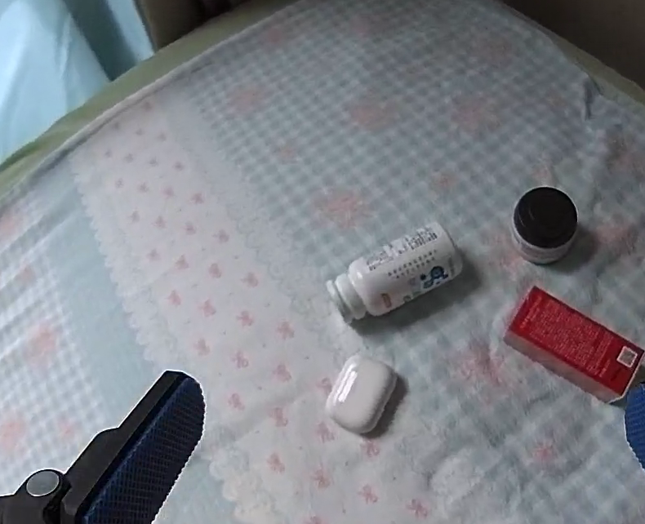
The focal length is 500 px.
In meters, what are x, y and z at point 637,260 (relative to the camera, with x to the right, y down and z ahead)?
(0.274, 0.000, 0.377)

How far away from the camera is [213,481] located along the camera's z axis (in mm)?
388

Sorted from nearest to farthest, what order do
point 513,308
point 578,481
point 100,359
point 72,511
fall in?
point 72,511 → point 578,481 → point 513,308 → point 100,359

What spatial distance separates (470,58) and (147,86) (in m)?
0.44

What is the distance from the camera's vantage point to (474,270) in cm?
41.8

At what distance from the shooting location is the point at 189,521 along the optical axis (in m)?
0.38

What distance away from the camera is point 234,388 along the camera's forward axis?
42.2 centimetres

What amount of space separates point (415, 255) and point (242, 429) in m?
0.20

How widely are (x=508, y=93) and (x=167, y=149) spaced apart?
0.40 metres

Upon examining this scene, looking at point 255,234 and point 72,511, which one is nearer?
point 72,511

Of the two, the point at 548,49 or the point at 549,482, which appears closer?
the point at 549,482

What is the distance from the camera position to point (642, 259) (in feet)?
1.24

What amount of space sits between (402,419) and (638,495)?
199 mm

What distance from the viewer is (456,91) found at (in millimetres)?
516

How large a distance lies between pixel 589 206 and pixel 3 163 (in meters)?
0.79

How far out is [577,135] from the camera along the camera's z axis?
17.71 inches

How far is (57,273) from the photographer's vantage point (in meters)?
0.54

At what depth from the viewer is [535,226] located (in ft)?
1.25

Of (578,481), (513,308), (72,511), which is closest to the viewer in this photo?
(72,511)

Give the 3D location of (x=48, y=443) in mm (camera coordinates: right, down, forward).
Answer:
(-290, 183, 438)

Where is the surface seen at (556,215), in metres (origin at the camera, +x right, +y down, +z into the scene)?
(0.192, -0.038, 0.380)

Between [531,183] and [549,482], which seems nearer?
[549,482]

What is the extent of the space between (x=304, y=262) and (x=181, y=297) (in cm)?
12.8
